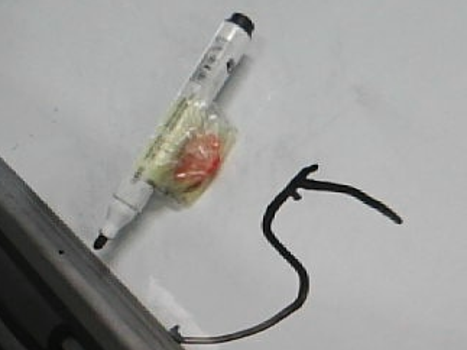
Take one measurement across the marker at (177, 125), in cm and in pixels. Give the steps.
True span ≈ 13.5 cm
Edges: (101, 247), (246, 16)
Span in the image = √((246 − 101)² + (247 − 16)²) = 273 px
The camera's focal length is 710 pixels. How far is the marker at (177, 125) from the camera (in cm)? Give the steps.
Distance = focal length × true span / span in the image = 710 × 13.5 / 273 = 35.1 cm
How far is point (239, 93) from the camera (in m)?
0.355
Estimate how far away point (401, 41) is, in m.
0.322
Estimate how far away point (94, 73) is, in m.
0.406
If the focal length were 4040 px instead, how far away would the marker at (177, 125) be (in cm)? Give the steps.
Distance = focal length × true span / span in the image = 4040 × 13.5 / 273 = 199.8 cm
